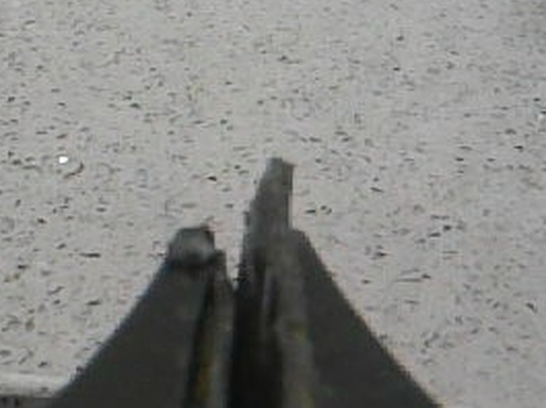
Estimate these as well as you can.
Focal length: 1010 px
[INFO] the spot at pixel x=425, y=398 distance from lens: 3.3 inches
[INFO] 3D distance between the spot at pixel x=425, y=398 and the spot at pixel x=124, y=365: 1.0 inches
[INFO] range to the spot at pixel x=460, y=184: 9.8 inches
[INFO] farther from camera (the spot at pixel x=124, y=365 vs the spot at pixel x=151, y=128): the spot at pixel x=151, y=128
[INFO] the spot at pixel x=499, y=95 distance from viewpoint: 11.3 inches
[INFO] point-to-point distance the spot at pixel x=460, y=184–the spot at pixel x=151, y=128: 3.1 inches
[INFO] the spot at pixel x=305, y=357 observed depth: 3.5 inches
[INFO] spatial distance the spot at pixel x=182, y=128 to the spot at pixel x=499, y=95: 3.6 inches
